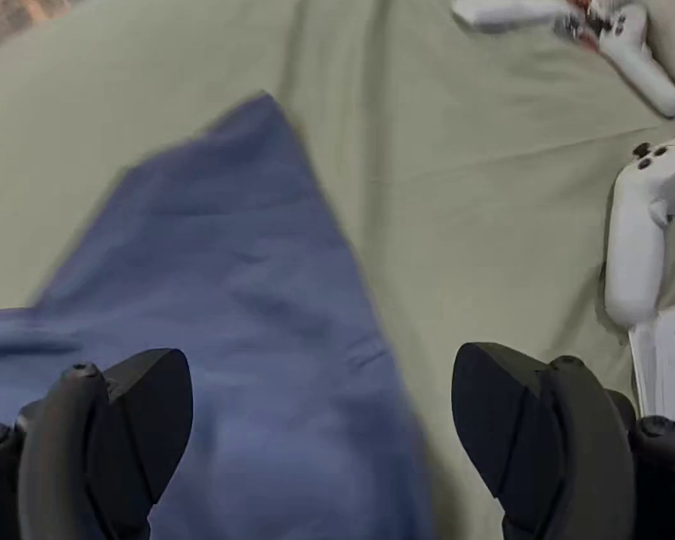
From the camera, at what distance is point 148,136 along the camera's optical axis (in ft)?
0.94

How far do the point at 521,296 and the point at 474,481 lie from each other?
97 millimetres

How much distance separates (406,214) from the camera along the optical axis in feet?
0.71

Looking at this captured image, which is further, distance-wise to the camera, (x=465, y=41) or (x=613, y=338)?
(x=465, y=41)

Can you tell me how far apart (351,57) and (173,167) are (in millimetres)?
186

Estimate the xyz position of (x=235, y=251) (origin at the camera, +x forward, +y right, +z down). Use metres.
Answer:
(0.214, -0.061, -0.010)

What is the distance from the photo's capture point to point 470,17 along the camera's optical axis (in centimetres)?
27.7

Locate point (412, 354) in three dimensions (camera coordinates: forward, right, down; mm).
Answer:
(181, 37, 44)

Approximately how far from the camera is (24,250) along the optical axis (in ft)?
0.82

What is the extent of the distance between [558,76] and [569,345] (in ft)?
0.75

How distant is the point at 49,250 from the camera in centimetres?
24.5

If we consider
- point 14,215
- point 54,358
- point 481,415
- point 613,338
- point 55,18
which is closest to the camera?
point 481,415

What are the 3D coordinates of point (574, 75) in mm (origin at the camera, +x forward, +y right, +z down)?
(245, 213, -157)

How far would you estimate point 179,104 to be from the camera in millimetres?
301

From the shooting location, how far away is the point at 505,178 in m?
0.21

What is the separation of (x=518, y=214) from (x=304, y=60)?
23.7cm

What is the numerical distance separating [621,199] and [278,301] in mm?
211

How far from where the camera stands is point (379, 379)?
173 millimetres

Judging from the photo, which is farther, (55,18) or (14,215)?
(55,18)

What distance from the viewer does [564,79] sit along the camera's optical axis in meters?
0.24

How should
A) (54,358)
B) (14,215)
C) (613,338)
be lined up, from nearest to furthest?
(613,338)
(54,358)
(14,215)

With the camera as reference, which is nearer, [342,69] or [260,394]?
[260,394]

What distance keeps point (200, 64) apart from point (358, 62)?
0.588ft
